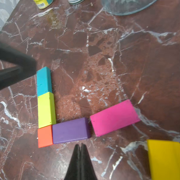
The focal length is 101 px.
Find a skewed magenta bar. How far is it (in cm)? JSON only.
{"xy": [114, 117], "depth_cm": 14.0}
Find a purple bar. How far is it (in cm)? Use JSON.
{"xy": [70, 130], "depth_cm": 15.9}
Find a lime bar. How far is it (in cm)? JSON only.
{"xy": [46, 110], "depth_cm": 19.0}
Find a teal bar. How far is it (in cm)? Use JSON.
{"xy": [44, 81], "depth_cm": 21.4}
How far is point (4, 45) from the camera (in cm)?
8.3
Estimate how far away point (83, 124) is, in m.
0.15
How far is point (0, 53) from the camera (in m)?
0.08
